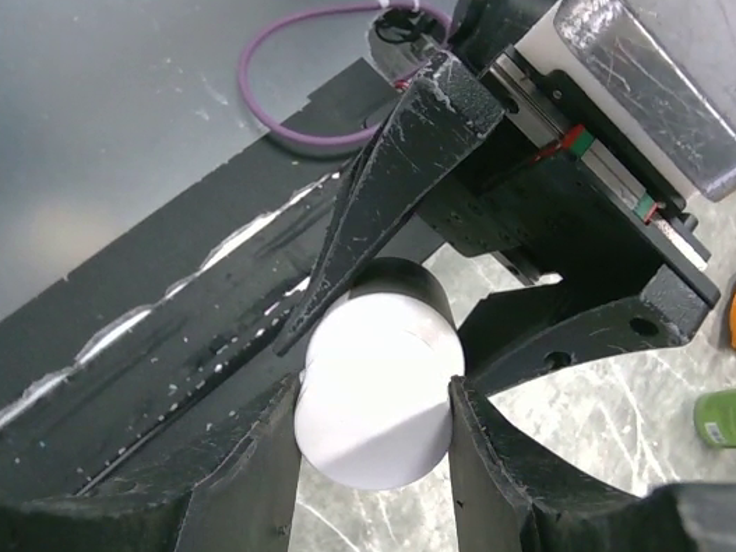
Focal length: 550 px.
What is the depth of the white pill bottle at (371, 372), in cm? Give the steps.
Real size: about 3.5 cm
Endpoints: (306, 360), (447, 386)
Size in the image = sqrt((447 - 306)^2 + (386 - 360)^2) = 143 px
Depth = focal length * real size / size in the image = 550 * 3.5 / 143 = 13.5 cm
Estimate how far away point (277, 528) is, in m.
0.118
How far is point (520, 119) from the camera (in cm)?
14.0
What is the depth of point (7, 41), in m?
0.393
